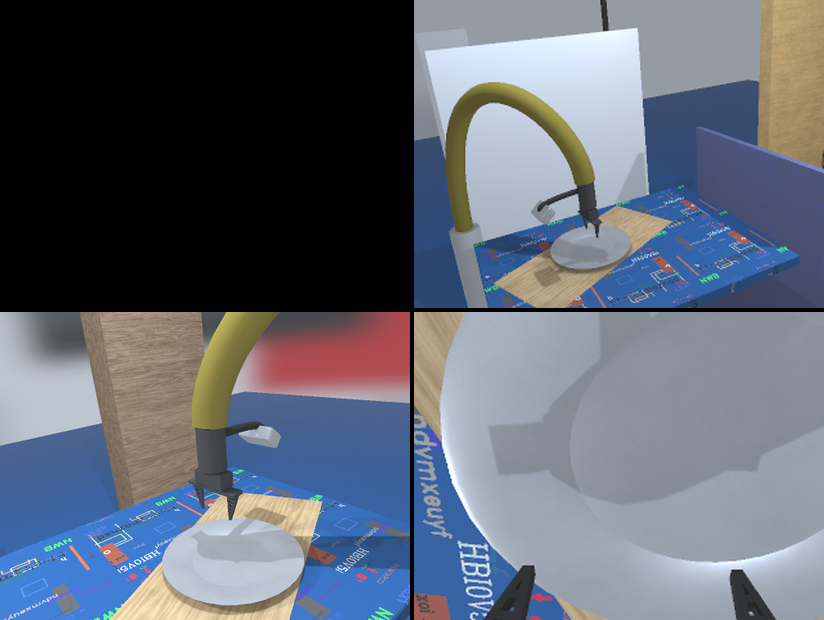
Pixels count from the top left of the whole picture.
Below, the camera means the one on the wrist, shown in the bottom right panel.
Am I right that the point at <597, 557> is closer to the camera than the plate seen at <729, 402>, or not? No.
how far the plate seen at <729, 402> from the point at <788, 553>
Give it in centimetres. Roughly 9.1 cm in a straight line.
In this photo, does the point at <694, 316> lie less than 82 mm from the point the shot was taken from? No.
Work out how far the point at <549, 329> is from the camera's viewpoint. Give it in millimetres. That's 156 mm.
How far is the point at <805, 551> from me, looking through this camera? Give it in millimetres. About 221 mm.
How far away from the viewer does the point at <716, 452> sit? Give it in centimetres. I'd say 19.1 cm.
